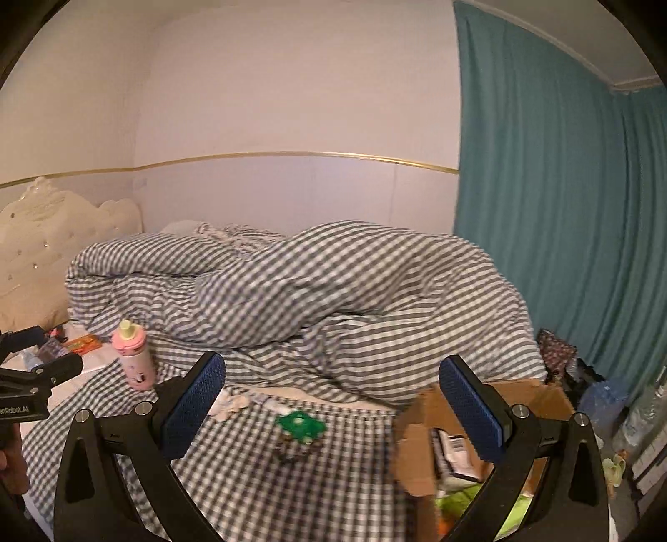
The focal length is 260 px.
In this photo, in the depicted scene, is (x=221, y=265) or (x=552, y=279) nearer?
(x=221, y=265)

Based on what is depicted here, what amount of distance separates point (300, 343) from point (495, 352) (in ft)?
1.311

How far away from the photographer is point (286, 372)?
0.524 m

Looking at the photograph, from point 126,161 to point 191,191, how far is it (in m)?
0.672

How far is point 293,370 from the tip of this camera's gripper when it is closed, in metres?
0.423

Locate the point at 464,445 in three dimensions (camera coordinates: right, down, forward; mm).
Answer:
(222, 283, 328)

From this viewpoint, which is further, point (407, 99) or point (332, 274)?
point (407, 99)

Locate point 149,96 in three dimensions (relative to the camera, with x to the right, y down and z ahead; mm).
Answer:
(-1295, -1287, 1093)

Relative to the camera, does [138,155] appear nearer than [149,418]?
No

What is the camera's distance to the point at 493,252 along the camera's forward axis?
1263mm

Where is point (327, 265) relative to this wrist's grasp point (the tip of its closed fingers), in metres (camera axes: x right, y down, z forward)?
(-0.012, -0.061, 0.315)

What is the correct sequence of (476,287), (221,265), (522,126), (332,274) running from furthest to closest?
(522,126), (221,265), (476,287), (332,274)

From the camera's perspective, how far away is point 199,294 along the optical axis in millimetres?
472

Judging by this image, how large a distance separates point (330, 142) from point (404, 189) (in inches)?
17.17

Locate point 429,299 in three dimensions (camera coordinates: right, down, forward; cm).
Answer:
(18.9, 4.0, 48.3)

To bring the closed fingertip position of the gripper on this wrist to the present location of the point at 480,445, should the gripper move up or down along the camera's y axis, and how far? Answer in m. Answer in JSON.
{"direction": "down", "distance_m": 0.022}

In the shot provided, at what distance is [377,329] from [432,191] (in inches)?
38.42

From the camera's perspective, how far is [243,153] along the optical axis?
1207mm

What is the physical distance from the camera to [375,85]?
3.310 feet

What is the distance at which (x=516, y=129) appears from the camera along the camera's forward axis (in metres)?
0.992

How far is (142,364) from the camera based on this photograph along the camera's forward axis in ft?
1.375

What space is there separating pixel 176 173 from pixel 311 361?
4.774 feet

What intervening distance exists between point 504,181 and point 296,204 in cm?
115.2

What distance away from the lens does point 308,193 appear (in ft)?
4.067

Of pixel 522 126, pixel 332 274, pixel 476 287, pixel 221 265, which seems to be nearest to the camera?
pixel 332 274

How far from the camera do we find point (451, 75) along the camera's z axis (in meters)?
0.925

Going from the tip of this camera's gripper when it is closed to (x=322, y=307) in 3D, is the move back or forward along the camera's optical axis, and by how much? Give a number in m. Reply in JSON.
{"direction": "forward", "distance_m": 0.318}
